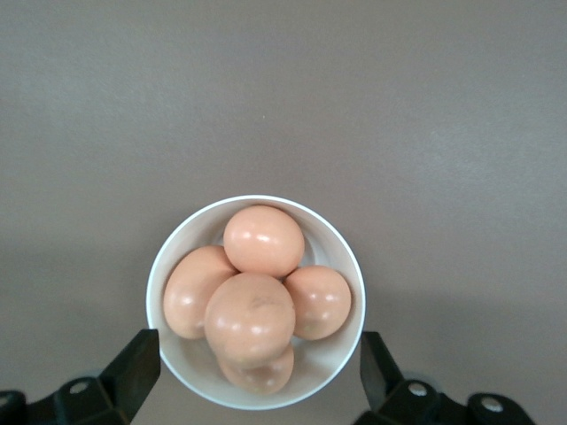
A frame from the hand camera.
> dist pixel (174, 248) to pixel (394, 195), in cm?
Approx. 14.4 centimetres
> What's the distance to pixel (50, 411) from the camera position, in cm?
Approx. 9.9 centimetres
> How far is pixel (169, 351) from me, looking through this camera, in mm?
Approx. 187 millimetres
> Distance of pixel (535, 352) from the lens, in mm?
Approx. 235 millimetres
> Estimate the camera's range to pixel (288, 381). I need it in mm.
Approx. 192 millimetres
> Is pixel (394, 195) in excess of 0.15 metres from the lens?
Yes
